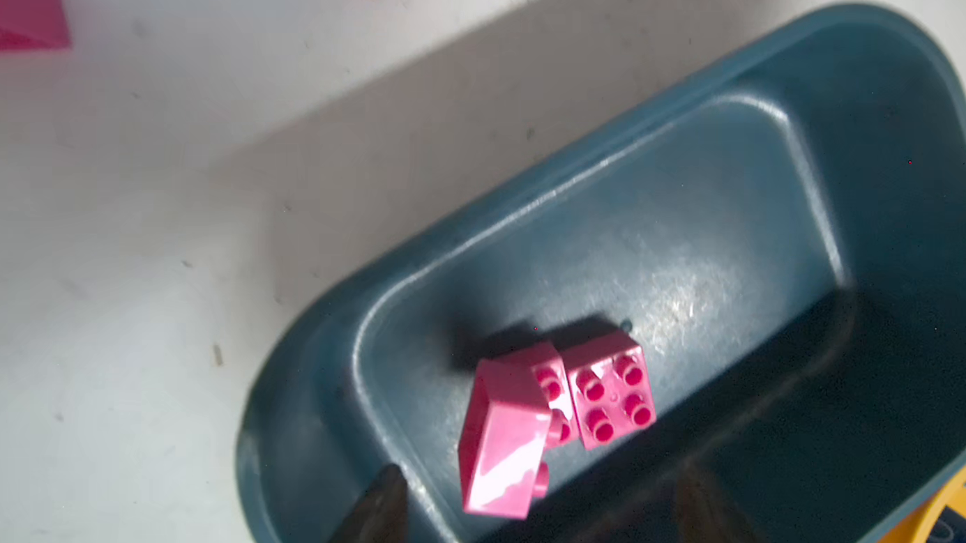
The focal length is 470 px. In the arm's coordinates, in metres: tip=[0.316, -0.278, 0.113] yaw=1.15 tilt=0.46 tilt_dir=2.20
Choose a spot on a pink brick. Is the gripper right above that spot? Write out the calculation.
Pink brick: at (503, 452)
Where the gripper would land: (498, 389)
Error right in the image ~ 0.000 m
Error up in the image ~ -0.015 m
Image right, in the arm's axes = (cos(yaw), sin(yaw)) = (cos(1.15), sin(1.15)) = (0.408, 0.913)
Image up, in the arm's axes = (-sin(yaw), cos(yaw)) = (-0.913, 0.408)
Move = error right * image right + error up * image up = 0.000 * (0.408, 0.913) + (-0.015) * (-0.913, 0.408) = (0.014, -0.006) m
New position = tip + move = (0.316, -0.278) + (0.014, -0.006) = (0.330, -0.284) m
Length of the move = sqrt(0.014**2 + (-0.006)**2) = 0.015 m
Lined up (within 0.02 m)? 0.015 < 0.02, so yes
